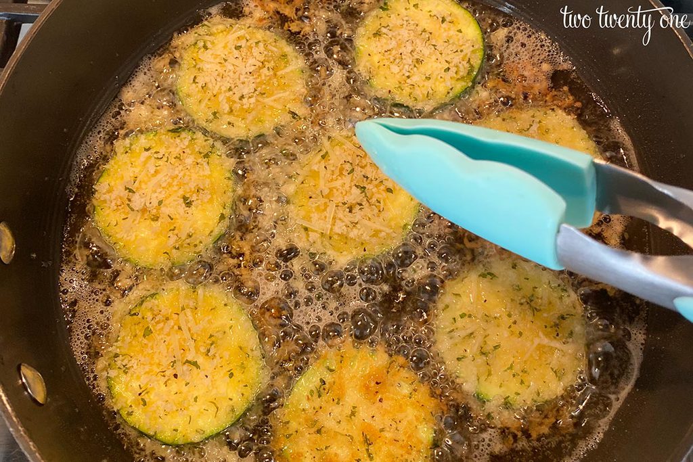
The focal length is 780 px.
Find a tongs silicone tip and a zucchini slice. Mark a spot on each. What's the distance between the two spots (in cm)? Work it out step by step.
Tongs silicone tip: pixel (487, 180), depth ≈ 23.0 cm
Zucchini slice: pixel (184, 364), depth ≈ 30.0 cm
Offset across the image ≈ 12.3 cm
Depth offset = 30.0 - 23.0 = 7.0 cm
Total distance = sqrt(offset across the image^2 + depth offset^2) = sqrt(12.3^2 + 7.0^2) = 14.2 cm
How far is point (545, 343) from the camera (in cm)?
30.4
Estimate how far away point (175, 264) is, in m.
0.32
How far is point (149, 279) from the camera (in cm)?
31.9
